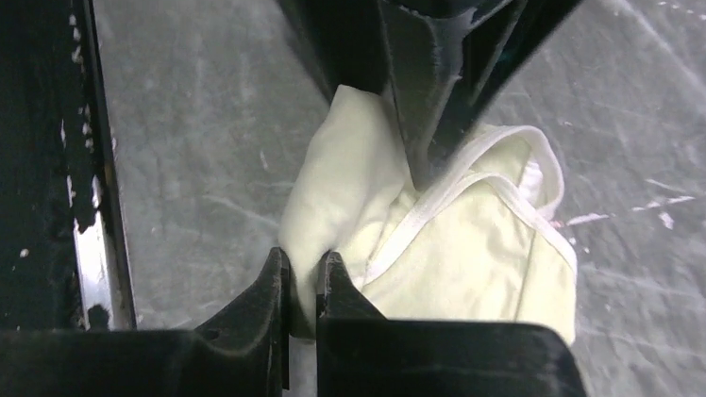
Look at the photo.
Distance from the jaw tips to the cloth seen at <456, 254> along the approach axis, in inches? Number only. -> 0.6
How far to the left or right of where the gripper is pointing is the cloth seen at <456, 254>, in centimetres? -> right 6.0
